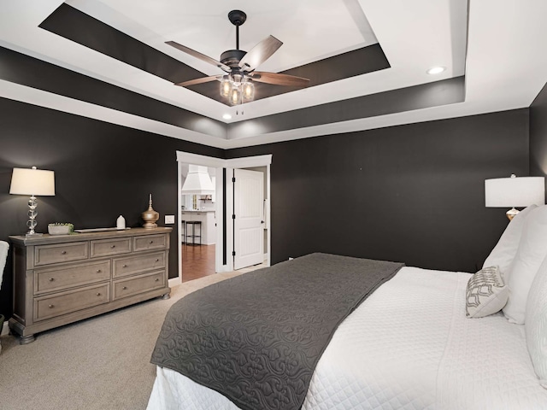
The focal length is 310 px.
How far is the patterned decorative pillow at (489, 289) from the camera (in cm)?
152.3
